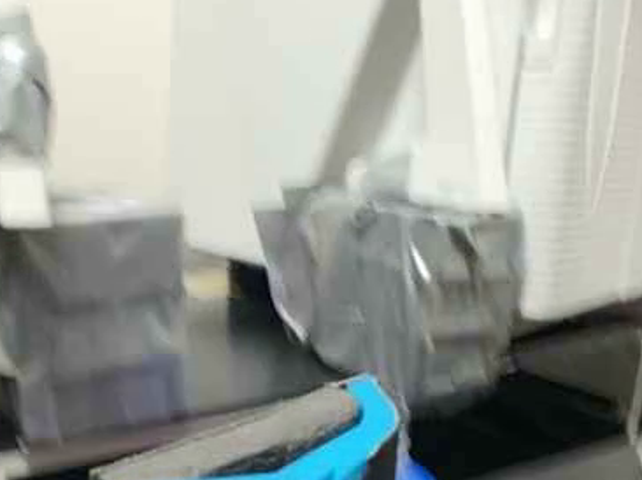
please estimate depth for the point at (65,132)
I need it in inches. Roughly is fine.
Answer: 42
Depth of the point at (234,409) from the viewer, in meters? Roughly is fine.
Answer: 0.43
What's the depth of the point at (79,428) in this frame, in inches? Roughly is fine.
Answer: 14
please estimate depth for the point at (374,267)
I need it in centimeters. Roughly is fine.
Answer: 47
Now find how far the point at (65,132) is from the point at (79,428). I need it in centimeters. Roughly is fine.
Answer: 78
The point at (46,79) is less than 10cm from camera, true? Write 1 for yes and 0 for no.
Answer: 0
